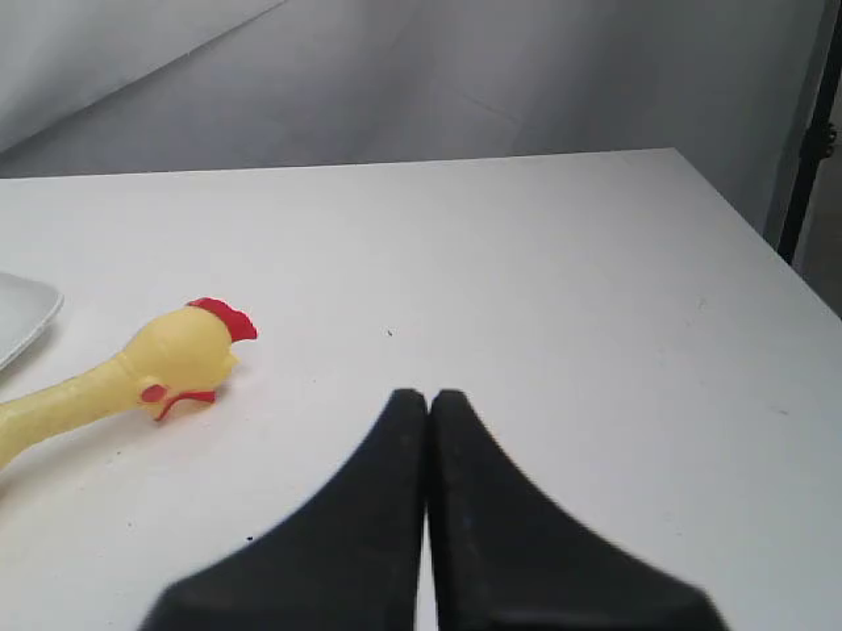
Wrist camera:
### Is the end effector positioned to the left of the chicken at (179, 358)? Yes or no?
no

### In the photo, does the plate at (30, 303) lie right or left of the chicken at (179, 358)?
left

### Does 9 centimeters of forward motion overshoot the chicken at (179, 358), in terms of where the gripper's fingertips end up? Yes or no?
no

